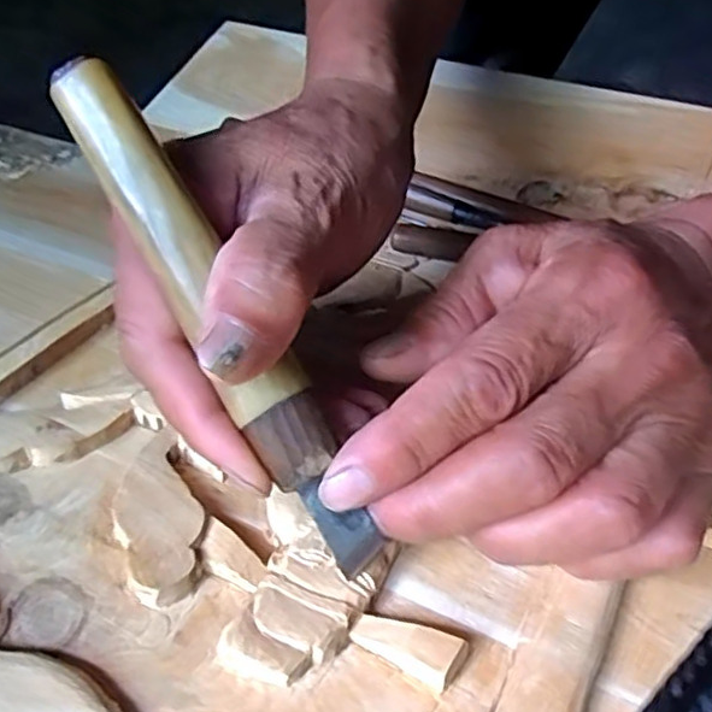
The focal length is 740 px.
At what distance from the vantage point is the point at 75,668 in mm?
185

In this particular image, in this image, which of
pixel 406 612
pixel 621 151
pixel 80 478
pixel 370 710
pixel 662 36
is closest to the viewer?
pixel 370 710

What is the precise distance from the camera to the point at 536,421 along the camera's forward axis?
0.185 m

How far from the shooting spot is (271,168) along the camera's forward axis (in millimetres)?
210

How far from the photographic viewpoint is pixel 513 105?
0.472m

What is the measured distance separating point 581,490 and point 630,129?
333mm

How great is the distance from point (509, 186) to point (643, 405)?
0.259 meters

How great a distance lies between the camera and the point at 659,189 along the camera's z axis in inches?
16.22

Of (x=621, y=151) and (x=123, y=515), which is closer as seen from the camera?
(x=123, y=515)

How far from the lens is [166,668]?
0.191m

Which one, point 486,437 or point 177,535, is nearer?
point 486,437

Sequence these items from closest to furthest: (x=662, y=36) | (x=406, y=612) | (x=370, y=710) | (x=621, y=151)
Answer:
(x=370, y=710), (x=406, y=612), (x=621, y=151), (x=662, y=36)

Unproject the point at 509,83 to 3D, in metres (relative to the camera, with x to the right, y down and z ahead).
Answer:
(0.099, -0.177, 0.485)

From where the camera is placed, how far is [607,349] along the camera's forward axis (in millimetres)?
198

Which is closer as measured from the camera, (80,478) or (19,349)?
(80,478)

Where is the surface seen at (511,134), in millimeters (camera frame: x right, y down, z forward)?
(95, -135, 455)

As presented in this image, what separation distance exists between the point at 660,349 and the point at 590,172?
257 millimetres

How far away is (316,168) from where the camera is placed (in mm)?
209

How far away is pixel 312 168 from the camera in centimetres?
20.9

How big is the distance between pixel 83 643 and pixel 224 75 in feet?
1.439

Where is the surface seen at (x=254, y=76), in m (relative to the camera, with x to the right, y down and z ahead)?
(-0.072, -0.198, 0.530)

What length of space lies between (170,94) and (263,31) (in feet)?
0.305

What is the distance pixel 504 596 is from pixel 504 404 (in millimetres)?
58
